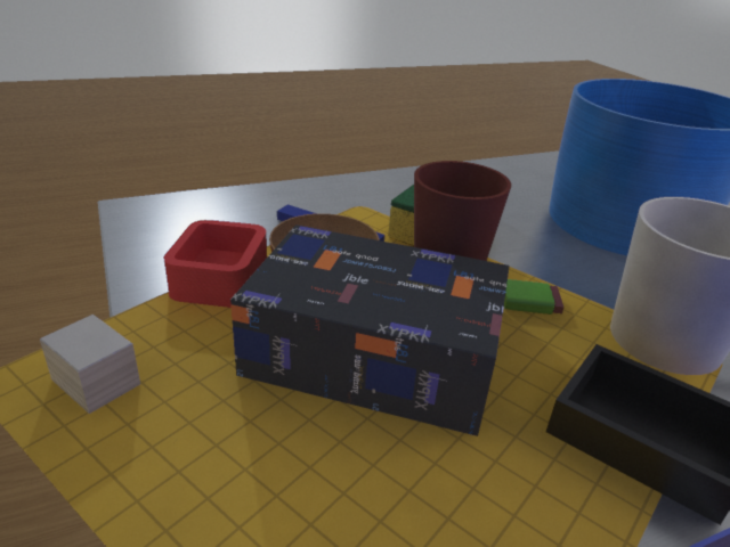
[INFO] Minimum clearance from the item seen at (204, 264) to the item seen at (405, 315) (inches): 1 in
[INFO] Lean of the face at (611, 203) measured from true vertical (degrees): 3°
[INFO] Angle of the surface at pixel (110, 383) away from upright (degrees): 0°
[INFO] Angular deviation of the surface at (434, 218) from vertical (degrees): 6°
